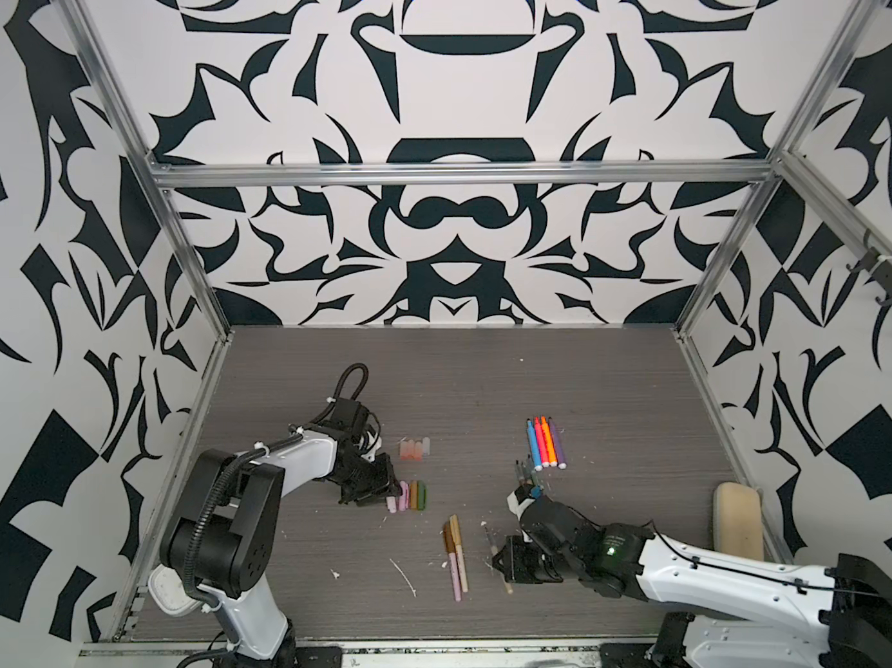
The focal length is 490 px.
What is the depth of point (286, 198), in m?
1.004
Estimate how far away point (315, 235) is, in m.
1.076
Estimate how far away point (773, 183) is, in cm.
95.2
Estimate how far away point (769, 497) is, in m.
0.947
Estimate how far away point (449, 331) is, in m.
1.245
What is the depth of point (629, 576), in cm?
56.4
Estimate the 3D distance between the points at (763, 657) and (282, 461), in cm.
58.2
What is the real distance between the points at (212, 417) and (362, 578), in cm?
50.7
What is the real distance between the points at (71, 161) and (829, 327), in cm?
126.7
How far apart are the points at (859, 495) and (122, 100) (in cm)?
137.5
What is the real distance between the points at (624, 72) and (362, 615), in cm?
101.8
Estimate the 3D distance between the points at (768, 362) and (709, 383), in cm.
22.0
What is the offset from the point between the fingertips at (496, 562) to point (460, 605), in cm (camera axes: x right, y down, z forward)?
-6.0, 7.5, 0.7
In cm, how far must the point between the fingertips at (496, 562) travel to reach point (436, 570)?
11.3
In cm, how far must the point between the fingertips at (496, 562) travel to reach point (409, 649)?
19.4
